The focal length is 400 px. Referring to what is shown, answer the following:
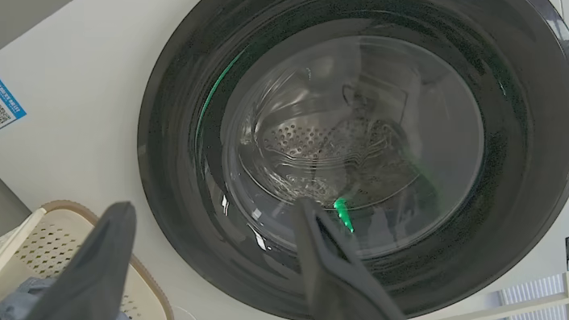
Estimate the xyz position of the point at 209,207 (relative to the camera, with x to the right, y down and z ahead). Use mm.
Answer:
(-88, 58, 473)

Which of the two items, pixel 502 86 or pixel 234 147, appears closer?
pixel 502 86

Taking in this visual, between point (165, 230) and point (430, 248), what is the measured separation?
0.326 meters

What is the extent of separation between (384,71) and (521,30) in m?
0.125

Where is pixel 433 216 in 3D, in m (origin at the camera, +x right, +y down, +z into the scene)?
(0.179, 0.069, 0.518)

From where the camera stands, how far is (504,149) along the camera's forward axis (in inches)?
17.90

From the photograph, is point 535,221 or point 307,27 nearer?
point 307,27

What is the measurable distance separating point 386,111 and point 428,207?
5.26 inches

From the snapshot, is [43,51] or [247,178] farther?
[247,178]

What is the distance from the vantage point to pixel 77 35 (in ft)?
1.252

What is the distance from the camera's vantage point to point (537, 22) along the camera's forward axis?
0.363 meters

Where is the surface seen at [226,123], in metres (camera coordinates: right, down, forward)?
(-0.064, -0.040, 0.446)

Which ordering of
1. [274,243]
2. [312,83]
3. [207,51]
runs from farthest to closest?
[274,243] → [312,83] → [207,51]

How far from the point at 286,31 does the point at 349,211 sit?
267 mm

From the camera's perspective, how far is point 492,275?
0.510 m

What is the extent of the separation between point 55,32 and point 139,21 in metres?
0.094

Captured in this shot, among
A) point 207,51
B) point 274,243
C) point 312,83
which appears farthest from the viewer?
point 274,243

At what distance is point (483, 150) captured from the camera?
46.7 centimetres

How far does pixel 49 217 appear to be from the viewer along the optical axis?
457mm

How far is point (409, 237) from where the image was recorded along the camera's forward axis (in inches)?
21.06

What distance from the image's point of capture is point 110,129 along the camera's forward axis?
44.3 centimetres

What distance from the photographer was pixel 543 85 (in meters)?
0.396

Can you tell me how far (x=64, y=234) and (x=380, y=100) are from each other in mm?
423
